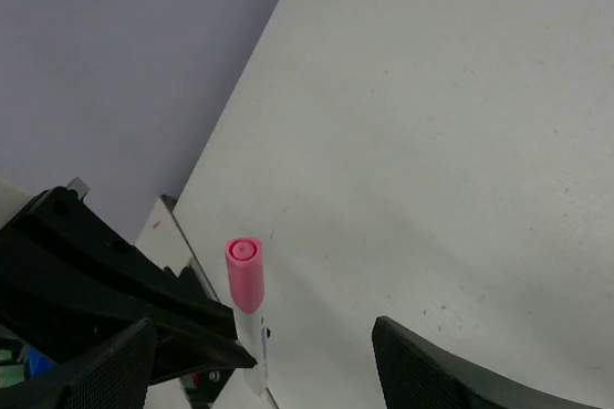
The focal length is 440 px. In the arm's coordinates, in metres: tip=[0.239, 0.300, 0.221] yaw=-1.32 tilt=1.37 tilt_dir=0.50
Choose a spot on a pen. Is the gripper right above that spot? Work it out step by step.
Pen: pixel (246, 281)
Going straight down, the gripper lands at: (523, 367)
Gap right in the picture ≈ -0.009 m
Gap up in the picture ≈ 0.015 m
Picture right, in the arm's axes = (cos(yaw), sin(yaw)) = (cos(-1.32), sin(-1.32)) = (0.248, -0.969)
Picture up, in the arm's axes = (-sin(yaw), cos(yaw)) = (0.969, 0.248)
Move = gap right × picture right + gap up × picture up = -0.009 × (0.248, -0.969) + 0.015 × (0.969, 0.248) = (0.012, 0.012) m
Goal = tip + move = (0.239, 0.300) + (0.012, 0.012) = (0.251, 0.312) m
Distance to move = √(0.012² + 0.012²) = 0.017 m
Lined up (within 0.02 m)? 0.017 < 0.02, so yes
